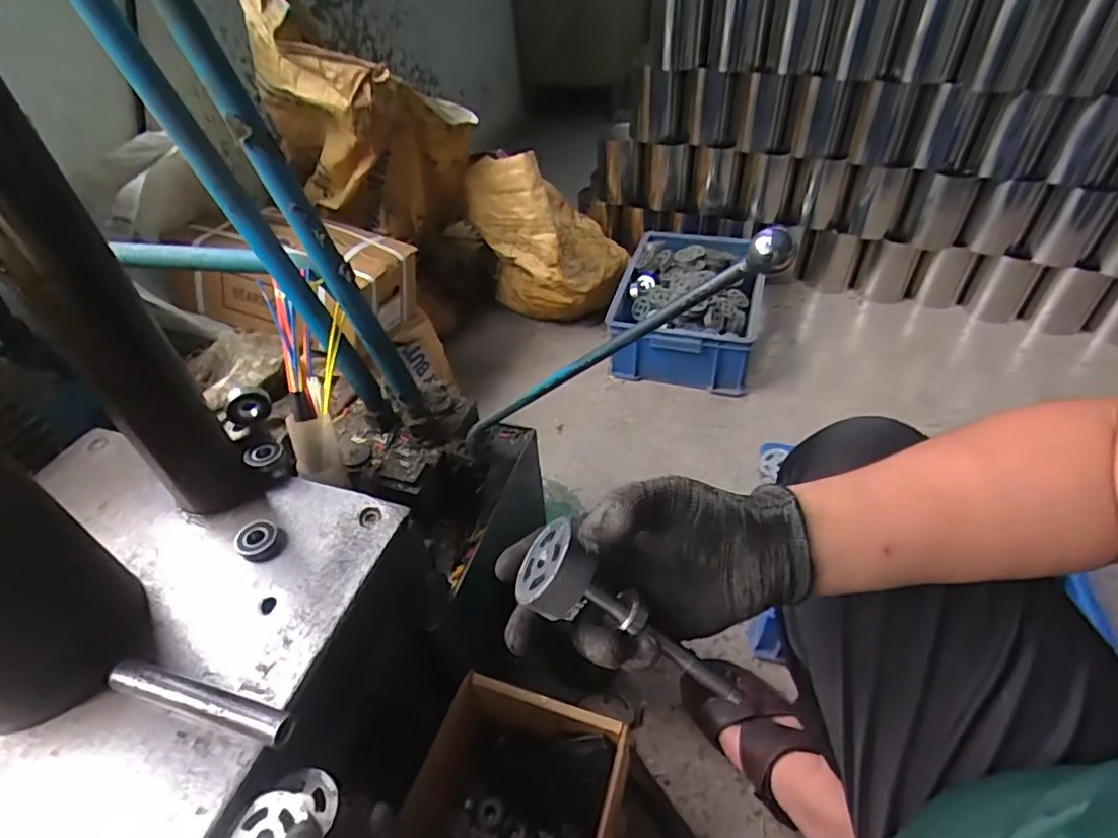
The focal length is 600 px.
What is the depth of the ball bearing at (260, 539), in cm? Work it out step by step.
Edges: (233, 541), (287, 541)
Real span ≈ 4.6 cm
Span in pixels = 287 - 233 = 54 px
Distance = focal length * real span / span in pixels = 600 * 4.6 / 54 = 51.1 cm
